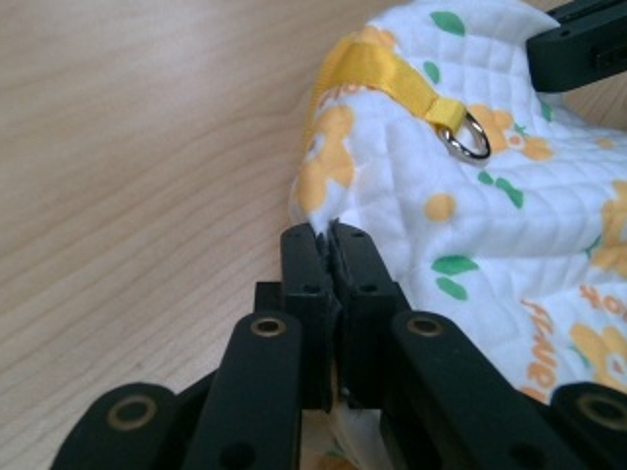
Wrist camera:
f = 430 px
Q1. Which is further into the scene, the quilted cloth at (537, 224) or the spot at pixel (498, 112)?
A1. The spot at pixel (498, 112)

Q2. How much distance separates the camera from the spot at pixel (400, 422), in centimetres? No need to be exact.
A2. 7 centimetres

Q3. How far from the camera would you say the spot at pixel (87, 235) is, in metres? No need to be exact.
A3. 0.16 metres

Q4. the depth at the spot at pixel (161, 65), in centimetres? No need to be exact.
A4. 22 centimetres

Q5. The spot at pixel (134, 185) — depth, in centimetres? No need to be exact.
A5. 18 centimetres

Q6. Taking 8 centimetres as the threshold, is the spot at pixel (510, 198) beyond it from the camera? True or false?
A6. True

